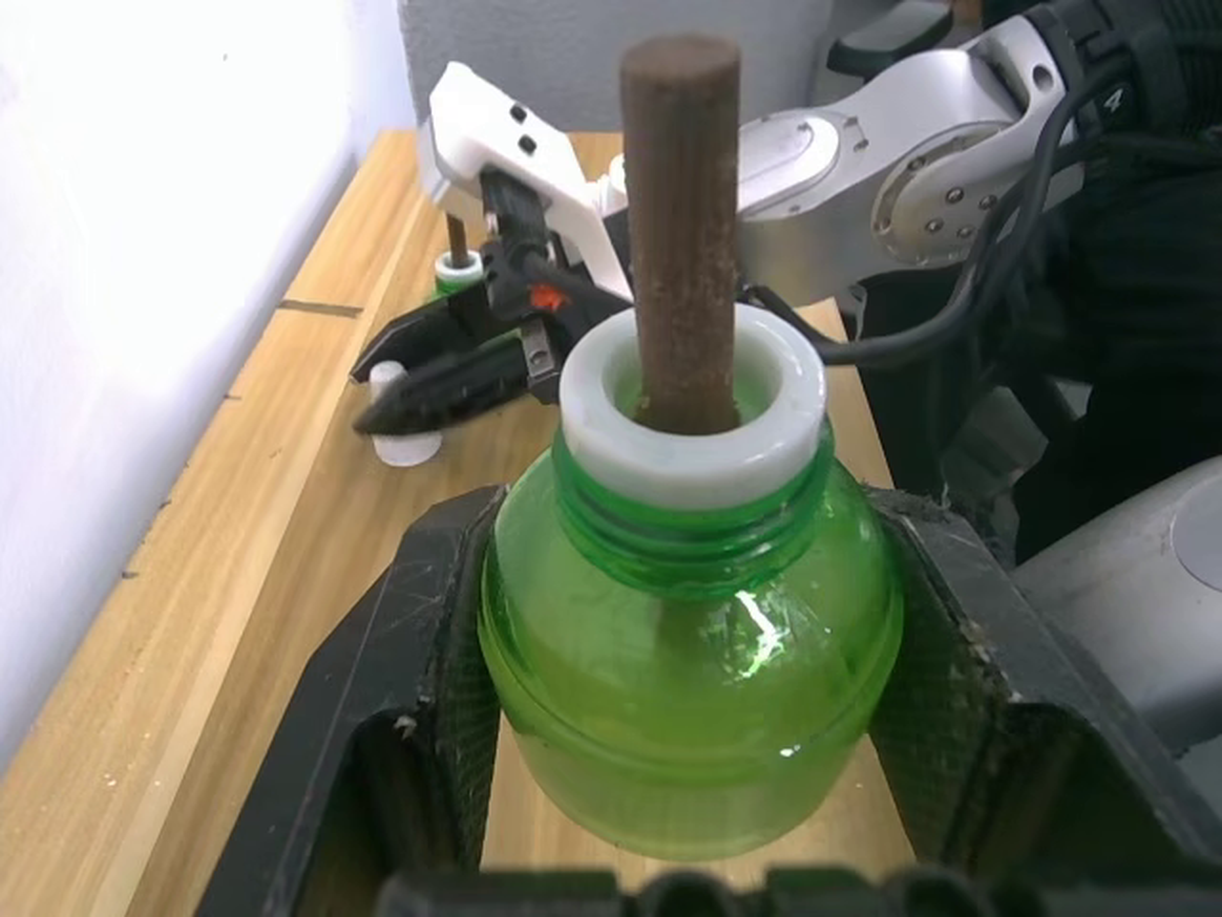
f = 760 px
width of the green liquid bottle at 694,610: 0.04 m
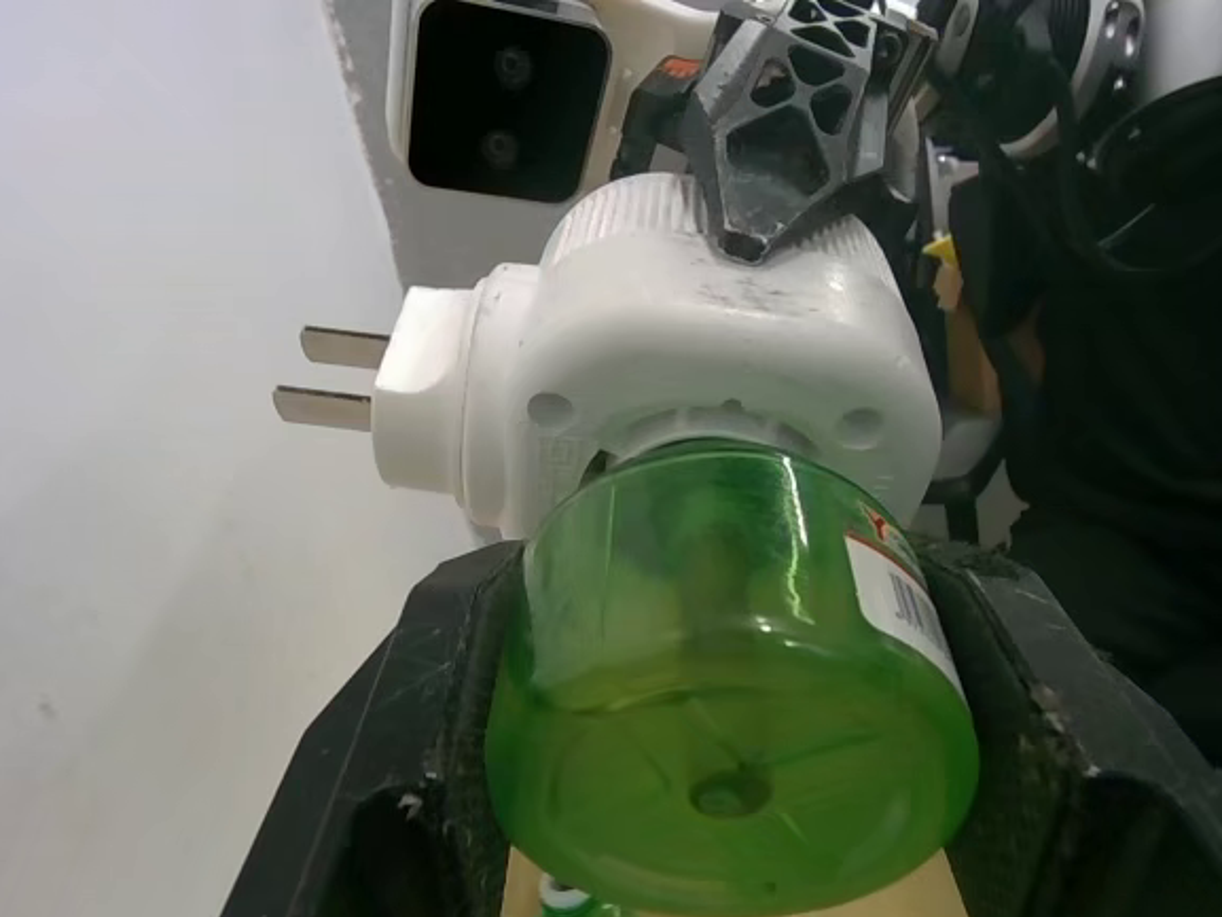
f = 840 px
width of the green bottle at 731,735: 0.04 m
